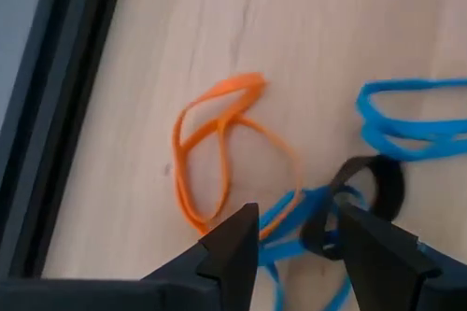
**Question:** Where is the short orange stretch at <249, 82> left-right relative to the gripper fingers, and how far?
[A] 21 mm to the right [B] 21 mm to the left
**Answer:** B

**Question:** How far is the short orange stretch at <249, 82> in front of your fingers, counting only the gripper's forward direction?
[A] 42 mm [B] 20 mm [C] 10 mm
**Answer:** A

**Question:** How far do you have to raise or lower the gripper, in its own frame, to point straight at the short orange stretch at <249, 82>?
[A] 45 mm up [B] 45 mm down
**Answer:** A

